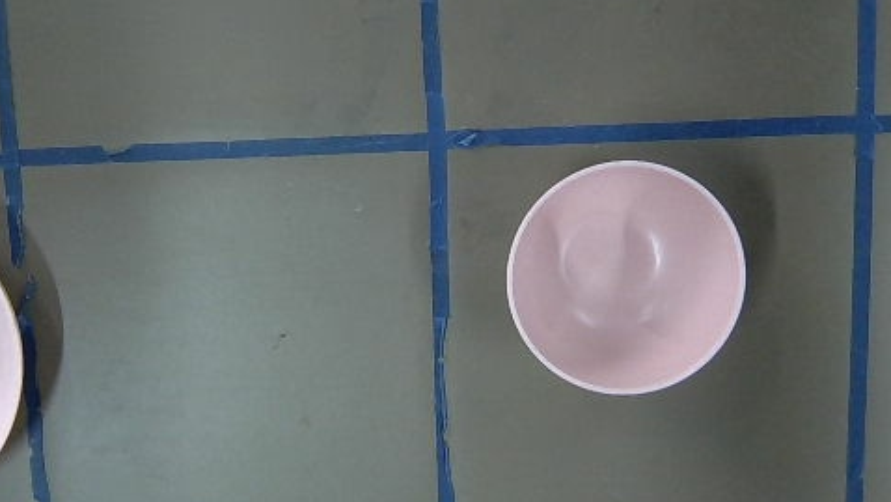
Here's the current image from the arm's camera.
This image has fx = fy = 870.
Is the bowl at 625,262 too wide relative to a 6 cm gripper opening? Yes.
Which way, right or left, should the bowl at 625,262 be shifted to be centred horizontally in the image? Left.
